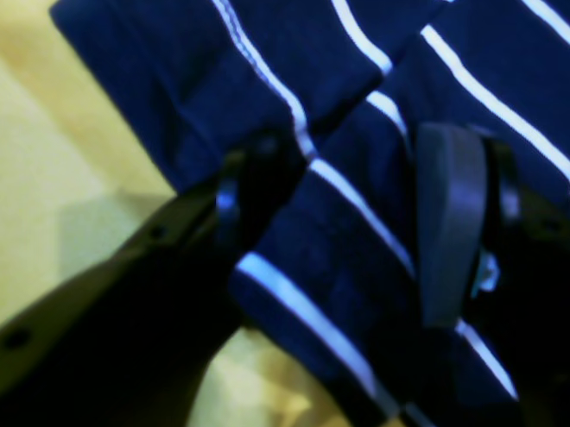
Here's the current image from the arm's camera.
estimated depth of the spot at pixel (75, 100) (inches): 4
the spot at pixel (281, 425) z-depth (inches): 5
straight-line distance the spot at pixel (123, 165) to the spot at pixel (307, 389) (inches): 3
d(the spot at pixel (66, 249), the spot at pixel (137, 64)) (inches): 2
